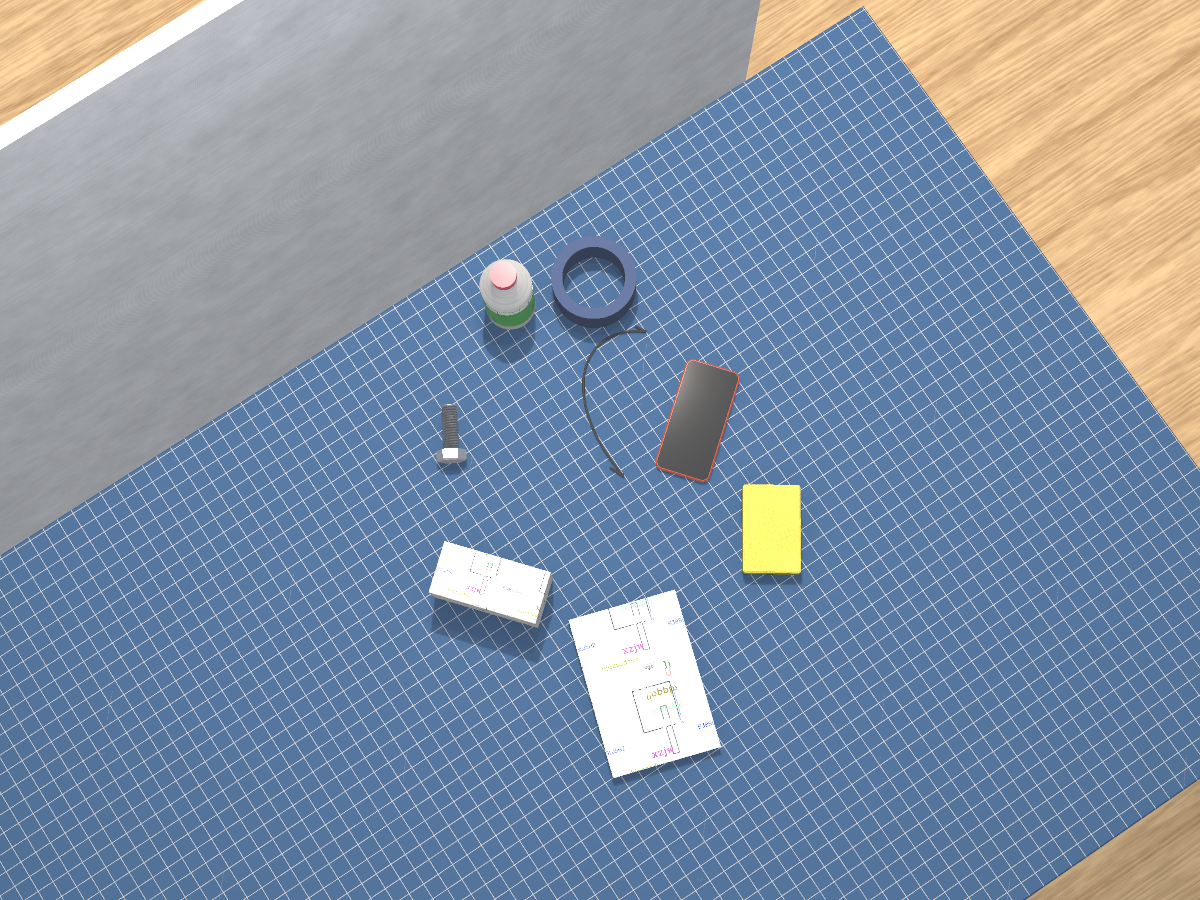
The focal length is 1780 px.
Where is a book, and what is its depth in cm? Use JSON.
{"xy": [644, 683], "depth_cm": 209.3}
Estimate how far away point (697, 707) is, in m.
2.087
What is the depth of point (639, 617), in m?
2.106
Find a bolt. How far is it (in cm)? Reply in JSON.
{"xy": [450, 437], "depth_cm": 213.5}
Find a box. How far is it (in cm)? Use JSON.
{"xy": [491, 584], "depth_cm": 205.6}
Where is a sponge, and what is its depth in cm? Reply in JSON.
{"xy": [771, 529], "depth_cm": 211.2}
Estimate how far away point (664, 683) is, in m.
2.092
